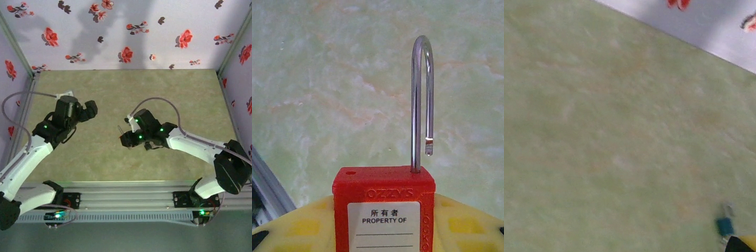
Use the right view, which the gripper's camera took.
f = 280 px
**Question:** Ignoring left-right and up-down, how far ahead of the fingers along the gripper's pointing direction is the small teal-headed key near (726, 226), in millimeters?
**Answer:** 233

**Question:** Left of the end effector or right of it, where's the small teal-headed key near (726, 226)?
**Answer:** right

